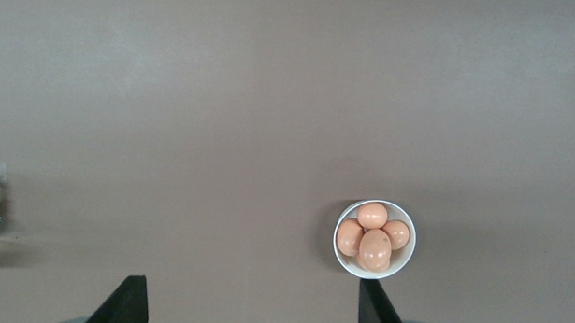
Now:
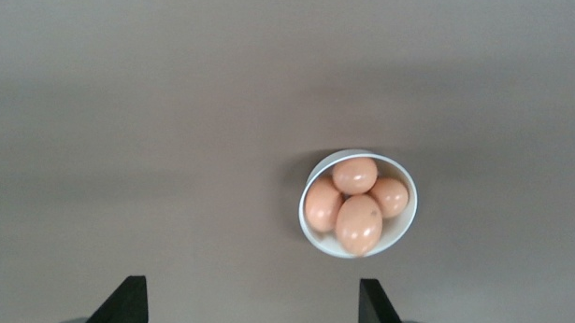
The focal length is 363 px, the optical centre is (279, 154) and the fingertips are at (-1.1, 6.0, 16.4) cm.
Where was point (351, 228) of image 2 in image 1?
[369, 251]
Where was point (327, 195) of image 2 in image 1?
[353, 229]
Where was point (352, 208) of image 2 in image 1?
[370, 236]
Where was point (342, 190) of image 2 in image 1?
[363, 226]
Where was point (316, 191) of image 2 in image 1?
[345, 227]
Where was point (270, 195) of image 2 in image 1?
[311, 231]
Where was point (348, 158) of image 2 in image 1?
[368, 202]
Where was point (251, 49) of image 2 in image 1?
[306, 130]
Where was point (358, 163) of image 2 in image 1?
[375, 206]
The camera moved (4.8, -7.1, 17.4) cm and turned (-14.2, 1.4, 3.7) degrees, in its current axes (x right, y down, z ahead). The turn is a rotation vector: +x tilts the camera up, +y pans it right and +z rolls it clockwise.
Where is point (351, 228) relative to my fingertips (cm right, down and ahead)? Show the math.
In image 1: (369, 251)
Lens distortion: small
Without the rotation = (369, 251) rotated by (14.2, -1.4, -3.7) degrees = (360, 153)
Disparity in y = 153 - 228 = -75 px
Pixels from centre = 153 - 154 = -1 px
Depth = (focal length * move down - pixels from centre * move ahead) / disparity = (363 * (-7.1) - (-1) * 17.4) / (-75) = (-2577.3 - (-17.4)) / (-75) = -2559.9 / (-75) = 34.1 cm
Right of the camera = (x - centre x) * depth / focal length = (351 - 279) * 34.1 / 363 = 6.8 cm
Down from the camera = (y - centre y) * depth / focal length = (228 - 154) * 34.1 / 363 = 7.0 cm
Offset = (right, down, depth) - fingertips = (6.8, 7.0, 34.1) - (-1.1, 6.0, 16.4) = (7.9, 1.0, 17.7) cm
Between the fingers? no
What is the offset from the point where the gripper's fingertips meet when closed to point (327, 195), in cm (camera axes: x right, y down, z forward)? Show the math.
In image 1: (353, 229)
Lens distortion: small
Without the rotation = (353, 229) rotated by (14.2, -1.4, -3.7) degrees = (344, 133)
Disparity in y = 133 - 195 = -62 px
Pixels from centre = 133 - 154 = -21 px
Depth = (focal length * move down - pixels from centre * move ahead) / disparity = (363 * (-7.1) - (-21) * 17.4) / (-62) = (-2577.3 - (-365.4)) / (-62) = -2211.9 / (-62) = 35.7 cm
Right of the camera = (x - centre x) * depth / focal length = (327 - 279) * 35.7 / 363 = 4.7 cm
Down from the camera = (y - centre y) * depth / focal length = (195 - 154) * 35.7 / 363 = 4.0 cm
Offset = (right, down, depth) - fingertips = (4.7, 4.0, 35.7) - (-1.1, 6.0, 16.4) = (5.8, -2.0, 19.3) cm
Between the fingers? no
